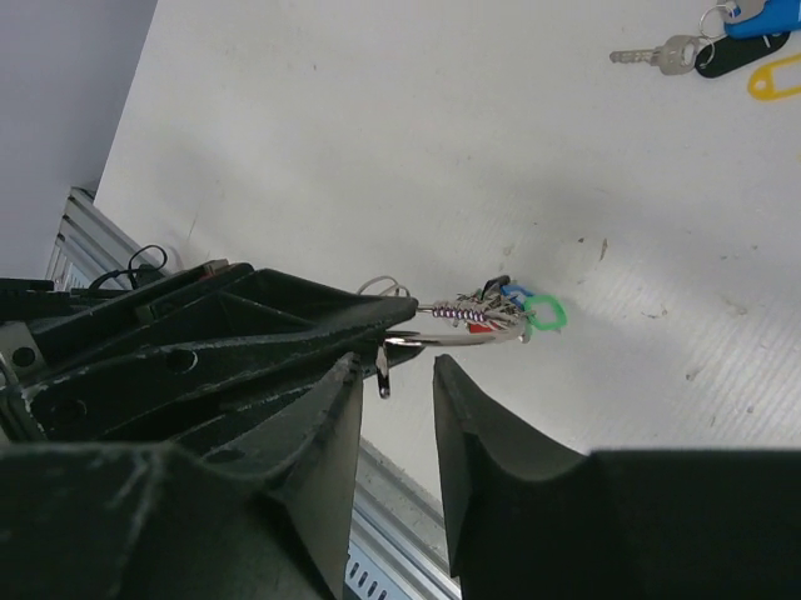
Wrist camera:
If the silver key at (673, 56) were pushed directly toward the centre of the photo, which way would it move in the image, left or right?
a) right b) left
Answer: b
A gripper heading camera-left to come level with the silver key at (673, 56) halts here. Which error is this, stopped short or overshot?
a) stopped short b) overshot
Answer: b
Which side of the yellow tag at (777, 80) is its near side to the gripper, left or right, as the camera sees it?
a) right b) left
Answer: b
